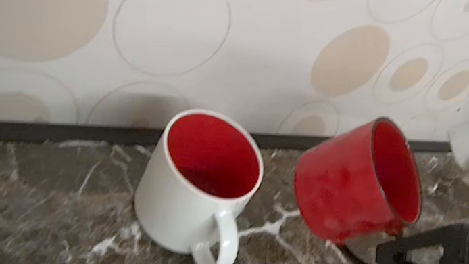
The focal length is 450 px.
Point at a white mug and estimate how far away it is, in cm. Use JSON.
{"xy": [200, 133], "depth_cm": 38.2}
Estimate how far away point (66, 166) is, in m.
0.37
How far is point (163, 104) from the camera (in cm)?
46.3
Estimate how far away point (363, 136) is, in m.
0.36
